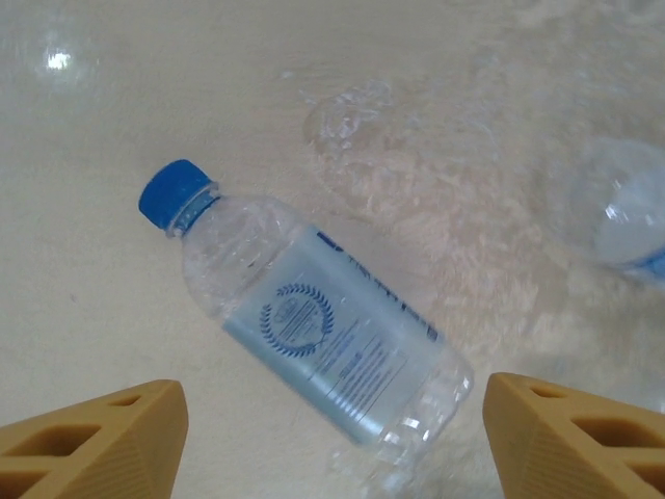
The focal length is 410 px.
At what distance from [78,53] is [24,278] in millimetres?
122

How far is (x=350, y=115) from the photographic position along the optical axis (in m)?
0.227

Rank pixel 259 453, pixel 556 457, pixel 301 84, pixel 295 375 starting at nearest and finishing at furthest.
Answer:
1. pixel 556 457
2. pixel 295 375
3. pixel 259 453
4. pixel 301 84

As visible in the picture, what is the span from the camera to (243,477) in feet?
0.667

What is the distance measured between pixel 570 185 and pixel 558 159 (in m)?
0.020

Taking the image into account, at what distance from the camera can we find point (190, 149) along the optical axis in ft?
0.710

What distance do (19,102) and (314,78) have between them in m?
0.156

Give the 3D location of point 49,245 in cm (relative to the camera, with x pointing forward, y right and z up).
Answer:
(20.5, -14.3, 0.1)

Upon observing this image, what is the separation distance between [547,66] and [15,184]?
0.305 m

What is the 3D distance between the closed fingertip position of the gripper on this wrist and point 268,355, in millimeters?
69

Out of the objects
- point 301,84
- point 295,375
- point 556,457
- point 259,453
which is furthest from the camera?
point 301,84

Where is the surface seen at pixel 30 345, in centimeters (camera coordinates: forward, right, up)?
(20.0, -14.8, -4.9)

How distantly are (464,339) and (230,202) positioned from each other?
145mm

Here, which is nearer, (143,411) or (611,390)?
(143,411)

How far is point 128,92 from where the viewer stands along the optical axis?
21.6 cm

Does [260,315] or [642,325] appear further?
[642,325]

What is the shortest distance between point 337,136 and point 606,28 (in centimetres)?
18.4

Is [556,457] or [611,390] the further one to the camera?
[611,390]

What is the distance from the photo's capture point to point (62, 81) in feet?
0.699

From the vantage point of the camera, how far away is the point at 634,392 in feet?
0.746

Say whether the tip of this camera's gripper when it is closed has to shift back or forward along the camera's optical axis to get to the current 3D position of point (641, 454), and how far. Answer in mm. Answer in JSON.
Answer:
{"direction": "back", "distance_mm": 36}

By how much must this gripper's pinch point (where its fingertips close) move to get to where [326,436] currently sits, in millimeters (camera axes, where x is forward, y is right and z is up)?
(115, -2, -64)

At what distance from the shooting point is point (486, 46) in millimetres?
239

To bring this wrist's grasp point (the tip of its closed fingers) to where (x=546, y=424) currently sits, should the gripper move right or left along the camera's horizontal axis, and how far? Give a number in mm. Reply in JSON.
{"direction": "right", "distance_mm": 36}

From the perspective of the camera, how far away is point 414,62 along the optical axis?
23.4 centimetres

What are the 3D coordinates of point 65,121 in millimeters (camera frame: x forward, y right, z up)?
(211, -138, 66)

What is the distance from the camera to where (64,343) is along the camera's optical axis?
0.660 feet
